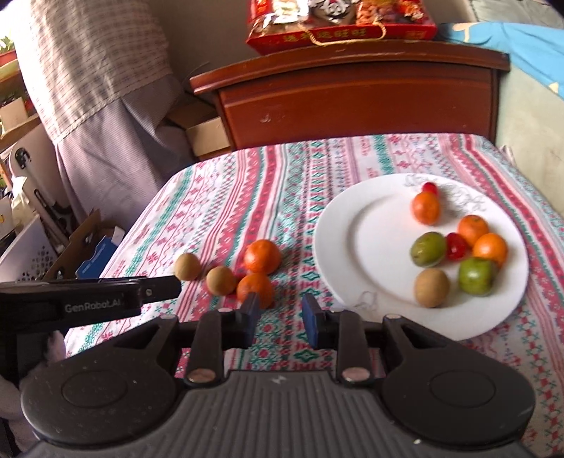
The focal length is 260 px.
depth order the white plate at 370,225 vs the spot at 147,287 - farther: white plate at 370,225
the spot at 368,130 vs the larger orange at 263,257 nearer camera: larger orange at 263,257
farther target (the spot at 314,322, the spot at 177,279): spot at 177,279
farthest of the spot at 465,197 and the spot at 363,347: spot at 465,197
